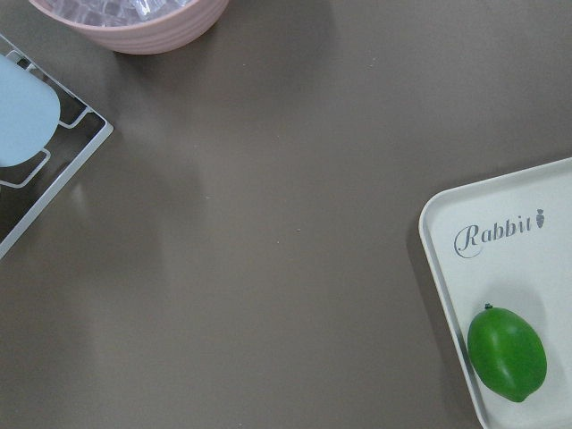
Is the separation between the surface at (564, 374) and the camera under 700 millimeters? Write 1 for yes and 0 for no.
1

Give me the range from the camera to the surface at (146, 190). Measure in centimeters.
~39.0 centimeters

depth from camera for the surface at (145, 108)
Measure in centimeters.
~40.5 centimeters

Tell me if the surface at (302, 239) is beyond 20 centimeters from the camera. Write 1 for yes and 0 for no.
1

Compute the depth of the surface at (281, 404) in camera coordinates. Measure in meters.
~0.352 meters

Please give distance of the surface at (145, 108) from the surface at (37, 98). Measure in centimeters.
~11.5 centimeters

